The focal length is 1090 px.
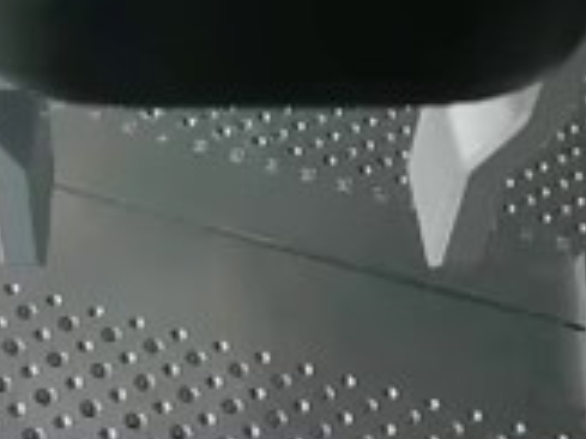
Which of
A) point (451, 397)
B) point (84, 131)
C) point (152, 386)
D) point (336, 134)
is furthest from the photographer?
point (336, 134)

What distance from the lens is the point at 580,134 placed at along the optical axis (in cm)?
67.2

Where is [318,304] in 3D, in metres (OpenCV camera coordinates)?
(0.012, 0.041, 0.533)

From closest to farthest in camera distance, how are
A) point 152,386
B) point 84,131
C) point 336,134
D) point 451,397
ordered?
point 152,386 → point 451,397 → point 84,131 → point 336,134

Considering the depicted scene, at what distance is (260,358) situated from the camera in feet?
1.66

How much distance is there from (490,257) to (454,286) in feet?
0.10

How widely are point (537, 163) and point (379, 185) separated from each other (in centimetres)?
10.3

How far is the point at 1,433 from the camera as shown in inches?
17.32

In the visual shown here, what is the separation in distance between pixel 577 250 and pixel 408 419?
0.517 feet

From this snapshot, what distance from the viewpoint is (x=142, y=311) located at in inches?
19.69

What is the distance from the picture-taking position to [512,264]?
1.921 feet

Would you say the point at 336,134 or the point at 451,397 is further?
the point at 336,134

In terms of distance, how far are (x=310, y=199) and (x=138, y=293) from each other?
11.7 centimetres

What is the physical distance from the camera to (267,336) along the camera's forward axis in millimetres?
511

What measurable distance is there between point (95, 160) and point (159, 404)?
143mm

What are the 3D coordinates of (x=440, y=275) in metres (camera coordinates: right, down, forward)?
(0.074, 0.028, 0.566)

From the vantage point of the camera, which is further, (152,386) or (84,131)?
(84,131)

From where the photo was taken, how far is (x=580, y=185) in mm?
642

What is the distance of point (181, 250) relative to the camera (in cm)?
53.1

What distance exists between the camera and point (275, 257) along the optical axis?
54.4cm

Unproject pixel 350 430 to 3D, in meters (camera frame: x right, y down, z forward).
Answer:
(0.025, 0.093, 0.490)

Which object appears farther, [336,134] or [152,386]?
[336,134]

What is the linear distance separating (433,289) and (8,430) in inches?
8.93
